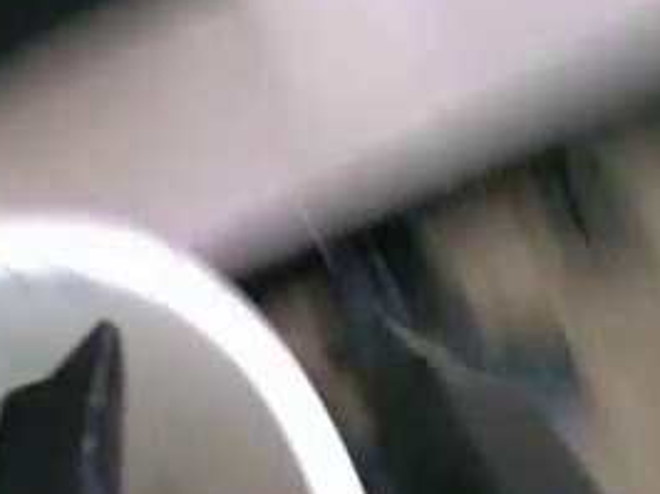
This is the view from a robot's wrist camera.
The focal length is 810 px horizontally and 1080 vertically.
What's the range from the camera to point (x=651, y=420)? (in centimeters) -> 46.9 centimetres
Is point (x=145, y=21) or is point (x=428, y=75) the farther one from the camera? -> point (x=428, y=75)
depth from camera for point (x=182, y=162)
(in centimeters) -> 48.9 centimetres
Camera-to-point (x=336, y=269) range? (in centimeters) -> 55.2 centimetres
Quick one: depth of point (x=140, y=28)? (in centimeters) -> 44.1 centimetres
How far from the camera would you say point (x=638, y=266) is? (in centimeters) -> 52.1 centimetres
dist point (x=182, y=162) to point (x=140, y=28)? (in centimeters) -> 7.1 centimetres
